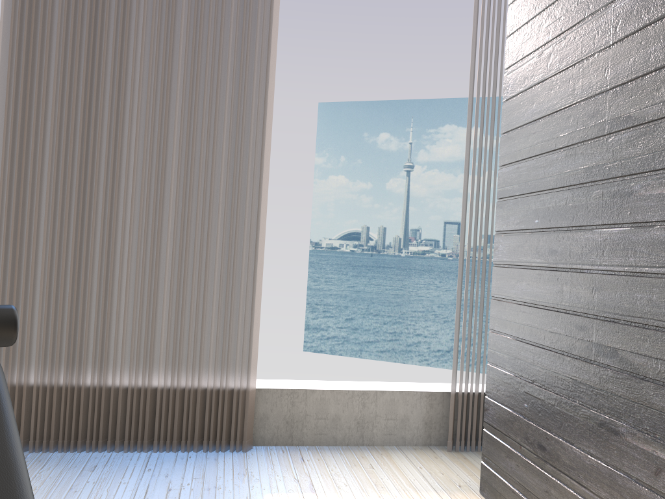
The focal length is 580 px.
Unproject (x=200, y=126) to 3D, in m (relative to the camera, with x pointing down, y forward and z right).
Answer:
(-0.54, 2.50, -0.57)

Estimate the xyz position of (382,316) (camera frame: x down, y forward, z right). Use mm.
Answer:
(3739, 32353, 2791)

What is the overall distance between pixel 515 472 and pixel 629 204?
1.01 meters

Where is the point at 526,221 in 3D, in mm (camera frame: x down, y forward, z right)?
(-96, 2004, 675)

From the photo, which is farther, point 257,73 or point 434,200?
point 434,200

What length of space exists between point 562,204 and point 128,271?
1.72m

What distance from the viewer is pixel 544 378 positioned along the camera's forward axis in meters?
1.83

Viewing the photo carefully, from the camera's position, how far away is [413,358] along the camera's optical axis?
31690 millimetres

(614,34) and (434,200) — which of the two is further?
(434,200)

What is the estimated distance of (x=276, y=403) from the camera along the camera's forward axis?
2.62 meters

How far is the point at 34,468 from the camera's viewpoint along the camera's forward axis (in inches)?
86.9

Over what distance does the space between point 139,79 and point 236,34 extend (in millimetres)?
462

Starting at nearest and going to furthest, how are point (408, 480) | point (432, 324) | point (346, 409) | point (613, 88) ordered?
point (613, 88) → point (408, 480) → point (346, 409) → point (432, 324)

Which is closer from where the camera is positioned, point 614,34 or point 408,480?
point 614,34

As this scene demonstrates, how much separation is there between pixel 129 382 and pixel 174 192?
2.71 feet

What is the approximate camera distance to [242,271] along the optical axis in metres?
2.51

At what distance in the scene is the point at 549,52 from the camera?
192 centimetres

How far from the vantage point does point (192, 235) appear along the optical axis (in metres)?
2.49

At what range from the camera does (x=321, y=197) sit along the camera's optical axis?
3376 cm

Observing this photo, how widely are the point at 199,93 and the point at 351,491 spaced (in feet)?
5.70

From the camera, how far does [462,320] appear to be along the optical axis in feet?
101

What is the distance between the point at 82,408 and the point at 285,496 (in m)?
0.95

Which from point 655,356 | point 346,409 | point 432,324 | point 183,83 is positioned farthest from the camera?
point 432,324
